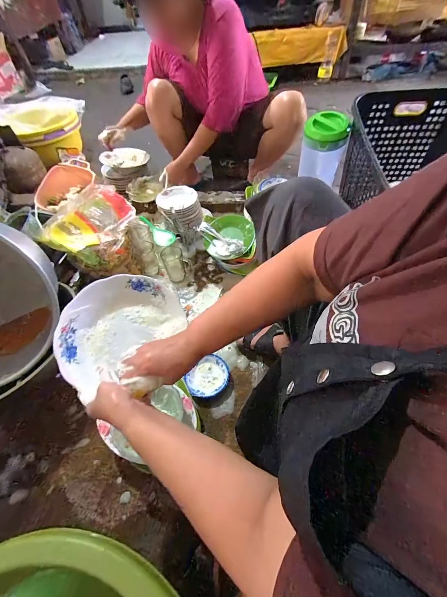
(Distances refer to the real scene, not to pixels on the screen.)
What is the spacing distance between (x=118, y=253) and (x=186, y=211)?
0.28 metres

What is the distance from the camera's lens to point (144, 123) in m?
1.19

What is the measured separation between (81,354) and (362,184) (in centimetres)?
88.8

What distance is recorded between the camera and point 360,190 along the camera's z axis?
2.707ft

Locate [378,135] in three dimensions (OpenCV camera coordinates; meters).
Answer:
(0.560, -0.588, 0.938)

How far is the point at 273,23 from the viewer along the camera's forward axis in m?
1.93

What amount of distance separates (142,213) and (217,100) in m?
0.55

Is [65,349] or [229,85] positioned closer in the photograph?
[65,349]

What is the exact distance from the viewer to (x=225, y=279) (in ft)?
3.08

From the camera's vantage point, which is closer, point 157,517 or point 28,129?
point 157,517

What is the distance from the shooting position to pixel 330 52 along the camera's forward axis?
203.4cm

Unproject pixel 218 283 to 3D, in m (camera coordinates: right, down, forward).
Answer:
(-0.017, -0.054, 0.939)

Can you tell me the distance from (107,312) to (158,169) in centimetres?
168.8

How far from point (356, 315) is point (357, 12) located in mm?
2826

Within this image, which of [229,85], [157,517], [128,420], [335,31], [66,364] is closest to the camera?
[128,420]

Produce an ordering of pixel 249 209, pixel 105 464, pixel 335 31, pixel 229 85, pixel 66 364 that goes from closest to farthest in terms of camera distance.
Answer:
pixel 66 364, pixel 249 209, pixel 105 464, pixel 229 85, pixel 335 31

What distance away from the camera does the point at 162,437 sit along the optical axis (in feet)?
1.08

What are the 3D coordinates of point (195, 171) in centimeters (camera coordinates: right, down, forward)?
(-14.7, -66.7, 136.4)

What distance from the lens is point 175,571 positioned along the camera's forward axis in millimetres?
488

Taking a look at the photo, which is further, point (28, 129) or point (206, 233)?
point (28, 129)

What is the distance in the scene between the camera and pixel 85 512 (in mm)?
550

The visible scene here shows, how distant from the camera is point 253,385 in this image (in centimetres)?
72.5

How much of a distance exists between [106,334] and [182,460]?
0.828ft
